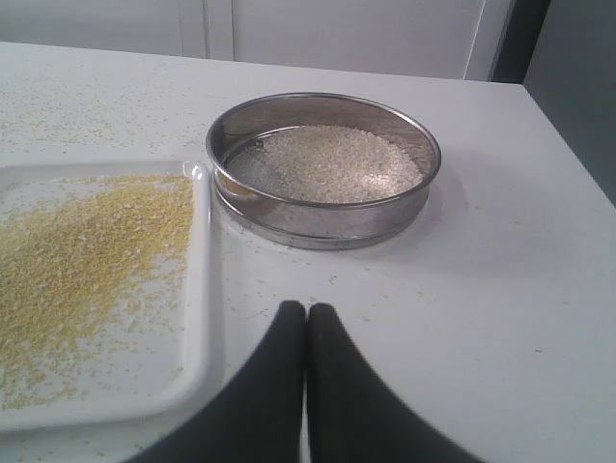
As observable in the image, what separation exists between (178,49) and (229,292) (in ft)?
2.308

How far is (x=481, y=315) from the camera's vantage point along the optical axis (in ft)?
1.115

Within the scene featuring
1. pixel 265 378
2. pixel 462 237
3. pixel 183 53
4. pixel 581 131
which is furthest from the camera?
pixel 183 53

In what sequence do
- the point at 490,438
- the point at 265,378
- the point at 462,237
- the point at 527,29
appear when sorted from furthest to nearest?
the point at 527,29, the point at 462,237, the point at 490,438, the point at 265,378

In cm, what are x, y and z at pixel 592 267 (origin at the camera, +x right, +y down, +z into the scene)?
(22.6, 2.8, 38.5)

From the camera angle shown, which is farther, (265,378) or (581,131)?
(581,131)

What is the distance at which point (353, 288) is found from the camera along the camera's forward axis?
35.4 centimetres

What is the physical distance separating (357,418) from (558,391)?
0.904 ft

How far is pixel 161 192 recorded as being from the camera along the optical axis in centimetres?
42.5

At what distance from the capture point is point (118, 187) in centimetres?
42.8

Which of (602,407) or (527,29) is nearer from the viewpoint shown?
(602,407)

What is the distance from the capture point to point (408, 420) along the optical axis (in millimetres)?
71

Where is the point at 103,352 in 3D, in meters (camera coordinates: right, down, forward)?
(-0.125, 0.074, 0.297)

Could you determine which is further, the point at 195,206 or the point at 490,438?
the point at 195,206

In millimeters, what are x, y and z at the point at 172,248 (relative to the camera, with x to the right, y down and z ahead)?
(-105, 13, 369)

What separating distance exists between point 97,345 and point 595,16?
0.606 meters

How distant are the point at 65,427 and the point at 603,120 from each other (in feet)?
1.809

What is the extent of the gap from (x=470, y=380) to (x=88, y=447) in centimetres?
22.0

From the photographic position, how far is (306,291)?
0.349 metres

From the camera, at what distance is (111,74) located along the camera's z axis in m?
0.636

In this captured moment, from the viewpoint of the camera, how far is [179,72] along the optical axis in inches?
25.80

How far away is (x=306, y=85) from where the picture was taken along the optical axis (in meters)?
0.638

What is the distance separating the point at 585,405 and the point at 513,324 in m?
0.064
